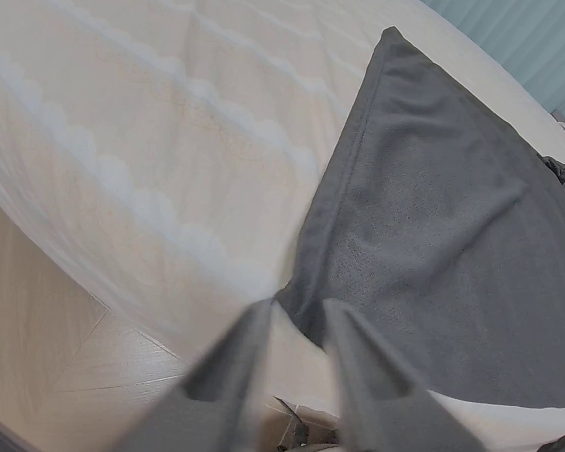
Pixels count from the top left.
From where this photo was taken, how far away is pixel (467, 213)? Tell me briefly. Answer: Close to 7.0 inches.
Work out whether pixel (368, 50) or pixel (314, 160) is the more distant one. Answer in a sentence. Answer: It's pixel (368, 50).
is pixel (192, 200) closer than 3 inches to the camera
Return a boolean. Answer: False
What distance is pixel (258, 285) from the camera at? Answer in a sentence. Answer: Its depth is about 4.7 inches.
